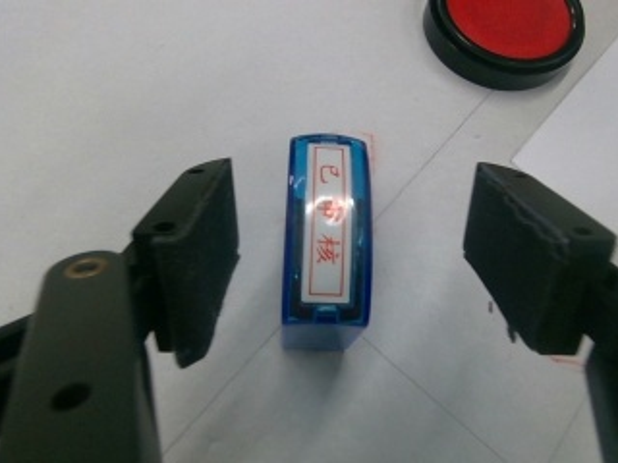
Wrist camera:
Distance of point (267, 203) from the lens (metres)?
0.156 m

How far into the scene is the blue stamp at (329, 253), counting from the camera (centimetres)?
9.3 cm

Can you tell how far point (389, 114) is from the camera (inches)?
6.7 in

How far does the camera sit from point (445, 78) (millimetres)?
179 mm

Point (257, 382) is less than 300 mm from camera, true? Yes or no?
Yes

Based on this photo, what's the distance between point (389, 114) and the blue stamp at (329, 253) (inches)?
3.9 in

